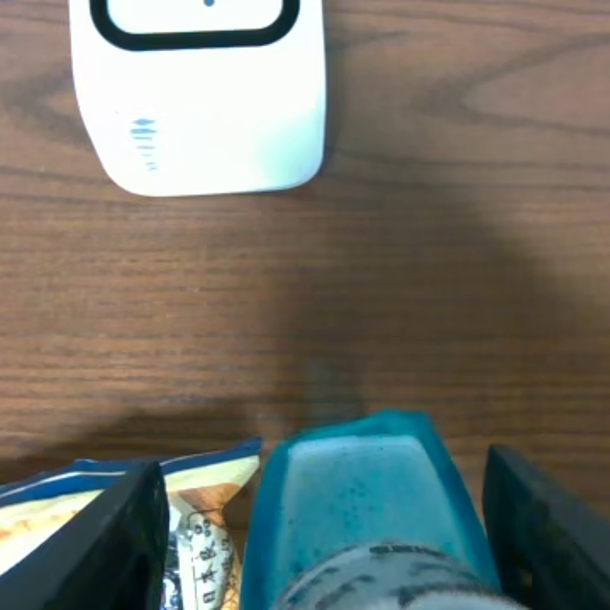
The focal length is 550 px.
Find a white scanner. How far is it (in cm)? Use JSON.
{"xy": [200, 70], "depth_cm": 18.6}
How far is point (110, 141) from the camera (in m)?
0.204
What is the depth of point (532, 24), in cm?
28.1
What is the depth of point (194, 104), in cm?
19.0
